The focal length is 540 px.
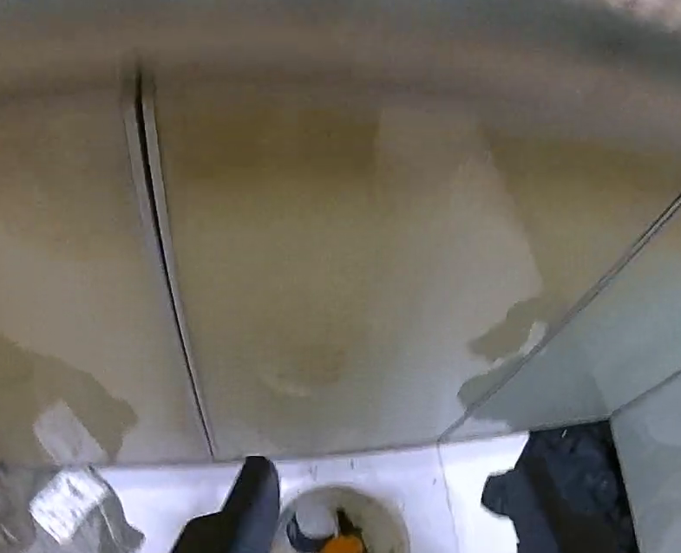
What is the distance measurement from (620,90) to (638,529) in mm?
779

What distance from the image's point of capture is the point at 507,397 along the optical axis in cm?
63.0

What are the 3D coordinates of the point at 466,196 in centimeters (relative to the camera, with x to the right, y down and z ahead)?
(7.0, -4.6, 29.3)

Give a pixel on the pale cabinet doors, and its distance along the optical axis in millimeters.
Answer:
[325, 279], 353 millimeters

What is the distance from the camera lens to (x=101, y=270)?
1.012ft

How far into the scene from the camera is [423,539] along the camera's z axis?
71.8cm

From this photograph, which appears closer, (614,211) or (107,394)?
(614,211)

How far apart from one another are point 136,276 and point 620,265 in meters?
0.352

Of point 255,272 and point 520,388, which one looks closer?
point 255,272

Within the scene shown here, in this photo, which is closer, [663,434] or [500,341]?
[500,341]

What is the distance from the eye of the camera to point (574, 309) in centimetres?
43.6

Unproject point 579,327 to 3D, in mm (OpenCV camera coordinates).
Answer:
(229, 46, 472)

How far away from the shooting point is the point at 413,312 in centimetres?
40.6

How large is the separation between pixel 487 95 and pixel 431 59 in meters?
0.039

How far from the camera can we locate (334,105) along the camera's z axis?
0.228 metres

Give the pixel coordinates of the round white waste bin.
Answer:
[340,551]

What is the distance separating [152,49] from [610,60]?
187mm

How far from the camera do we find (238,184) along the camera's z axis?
26.6 cm

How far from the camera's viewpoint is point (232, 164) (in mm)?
253
